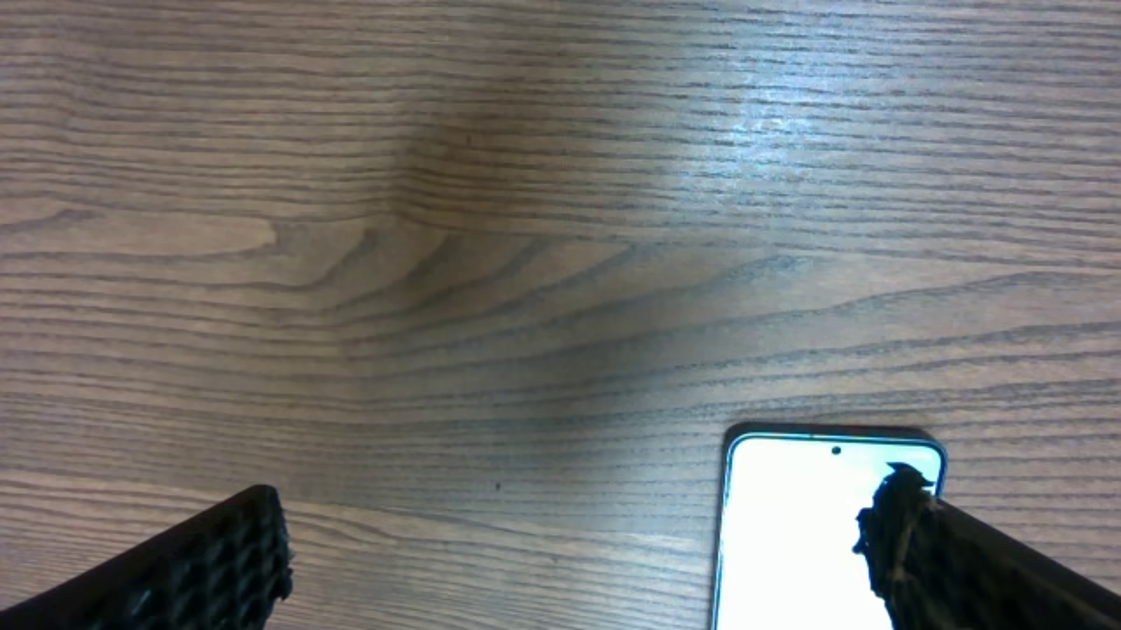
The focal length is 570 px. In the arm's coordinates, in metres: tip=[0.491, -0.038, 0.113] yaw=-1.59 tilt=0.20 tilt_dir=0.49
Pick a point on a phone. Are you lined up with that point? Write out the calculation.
Phone: at (803, 471)
Where the gripper would land: (592, 320)
Offset right in the image ≈ 0.081 m
Offset up in the image ≈ -0.054 m
Image right, in the arm's axes = (cos(yaw), sin(yaw)) = (cos(-1.59), sin(-1.59)) = (-0.019, -1.000)
Image up, in the arm's axes = (-sin(yaw), cos(yaw)) = (1.000, -0.019)
Move = offset right × image right + offset up × image up = 0.081 × (-0.019, -1.000) + (-0.054) × (1.000, -0.019) = (-0.056, -0.080) m
Goal = tip + move = (0.491, -0.038) + (-0.056, -0.080) = (0.435, -0.118) m
Distance to move = √((-0.056)² + (-0.080)²) = 0.098 m
Lined up (within 0.02 m)? 0.098 ≥ 0.02, so no
